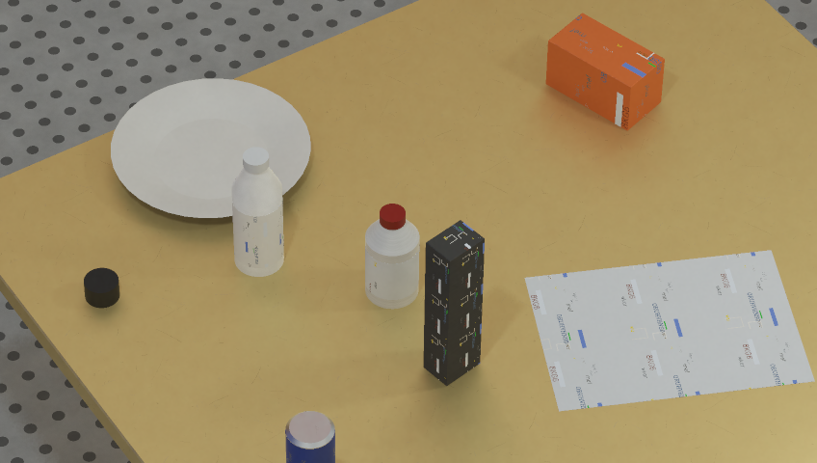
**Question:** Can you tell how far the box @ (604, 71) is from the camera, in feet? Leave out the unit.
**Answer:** 13.0

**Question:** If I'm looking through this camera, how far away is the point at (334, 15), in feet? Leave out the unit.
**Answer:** 16.8

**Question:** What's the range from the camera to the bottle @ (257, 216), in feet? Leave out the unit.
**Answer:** 12.3

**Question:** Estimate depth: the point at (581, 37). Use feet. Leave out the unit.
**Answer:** 13.2

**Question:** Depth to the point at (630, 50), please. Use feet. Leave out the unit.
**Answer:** 13.1

